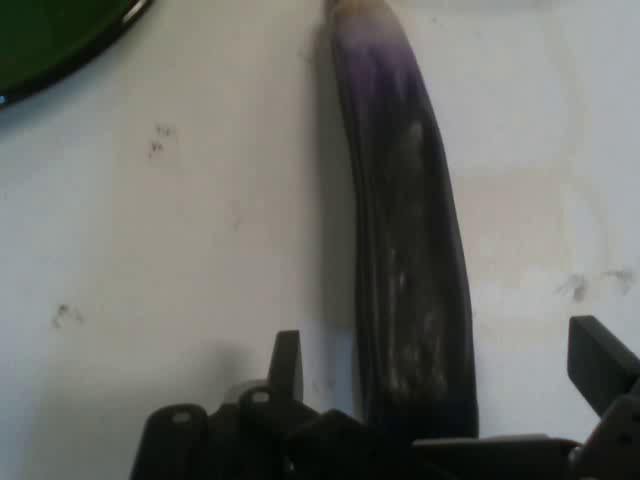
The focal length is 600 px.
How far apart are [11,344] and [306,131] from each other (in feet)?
0.445

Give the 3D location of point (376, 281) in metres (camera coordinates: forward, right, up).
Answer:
(0.202, 0.019, -0.014)

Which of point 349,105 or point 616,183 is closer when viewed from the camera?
point 349,105

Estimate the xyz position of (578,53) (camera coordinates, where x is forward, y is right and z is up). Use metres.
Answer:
(0.266, 0.112, 0.081)

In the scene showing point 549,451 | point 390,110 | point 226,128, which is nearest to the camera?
point 549,451

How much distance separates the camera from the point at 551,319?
245 millimetres

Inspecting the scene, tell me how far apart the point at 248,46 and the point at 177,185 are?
0.212ft

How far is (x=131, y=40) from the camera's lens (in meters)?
0.241

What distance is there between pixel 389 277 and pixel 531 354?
0.080 m

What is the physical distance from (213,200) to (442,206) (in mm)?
88

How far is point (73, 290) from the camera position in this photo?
224 mm

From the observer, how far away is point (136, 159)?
23.5 centimetres

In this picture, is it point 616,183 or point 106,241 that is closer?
point 106,241

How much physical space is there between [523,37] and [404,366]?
15.8 cm

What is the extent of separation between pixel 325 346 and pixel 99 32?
0.141m

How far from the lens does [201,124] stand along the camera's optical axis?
0.787ft

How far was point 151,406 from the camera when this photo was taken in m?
0.221

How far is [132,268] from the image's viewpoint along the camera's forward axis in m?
0.228

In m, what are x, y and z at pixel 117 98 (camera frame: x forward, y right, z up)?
(0.237, -0.079, 0.055)

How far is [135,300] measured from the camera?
22.6cm

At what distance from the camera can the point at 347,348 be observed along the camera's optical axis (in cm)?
23.3

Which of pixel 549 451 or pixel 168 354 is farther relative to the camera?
pixel 168 354

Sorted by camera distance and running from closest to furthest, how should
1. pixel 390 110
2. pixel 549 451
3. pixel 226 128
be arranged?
pixel 549 451
pixel 390 110
pixel 226 128
